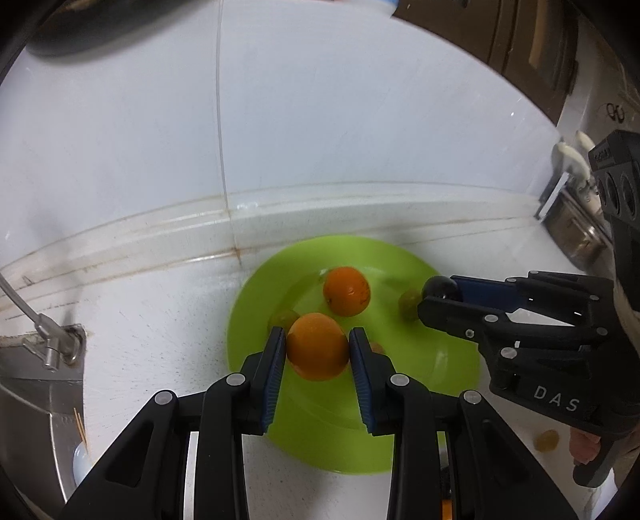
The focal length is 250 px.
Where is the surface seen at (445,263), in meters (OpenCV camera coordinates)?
(0.162, -0.009, 0.281)

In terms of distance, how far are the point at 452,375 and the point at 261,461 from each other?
0.548 feet

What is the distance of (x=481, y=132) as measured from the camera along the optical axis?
236 mm

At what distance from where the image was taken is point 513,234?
1.211 feet

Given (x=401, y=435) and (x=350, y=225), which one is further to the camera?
(x=350, y=225)

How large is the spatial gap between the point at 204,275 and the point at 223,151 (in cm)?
12.1

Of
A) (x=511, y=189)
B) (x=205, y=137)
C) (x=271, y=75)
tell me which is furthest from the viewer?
(x=511, y=189)

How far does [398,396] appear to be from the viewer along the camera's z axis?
69 millimetres

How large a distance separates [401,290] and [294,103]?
0.651 feet

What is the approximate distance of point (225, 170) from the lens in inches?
7.67

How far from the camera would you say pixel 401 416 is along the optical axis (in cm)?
6.2

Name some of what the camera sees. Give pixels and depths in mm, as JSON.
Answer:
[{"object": "orange", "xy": [317, 346], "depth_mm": 107}]

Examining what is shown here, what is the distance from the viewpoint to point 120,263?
201 millimetres

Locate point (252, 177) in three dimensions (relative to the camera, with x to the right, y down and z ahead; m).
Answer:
(-0.060, -0.086, 0.211)

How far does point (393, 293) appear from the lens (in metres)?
0.233

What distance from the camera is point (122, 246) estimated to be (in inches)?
7.52

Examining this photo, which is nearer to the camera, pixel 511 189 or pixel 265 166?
pixel 265 166

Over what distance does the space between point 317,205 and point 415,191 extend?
134mm
